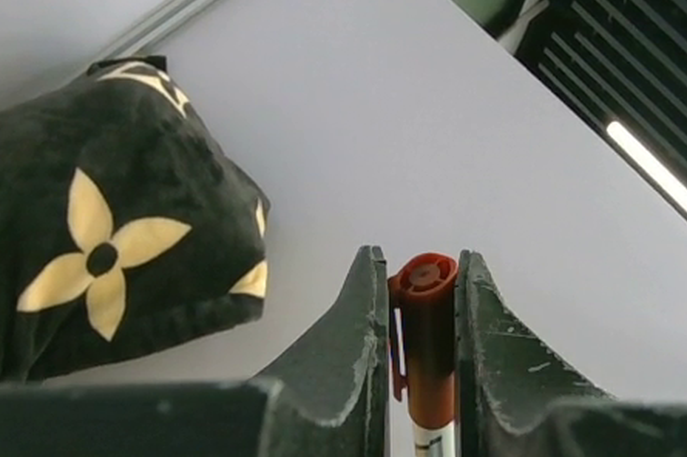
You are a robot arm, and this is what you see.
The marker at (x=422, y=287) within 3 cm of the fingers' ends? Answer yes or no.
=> Yes
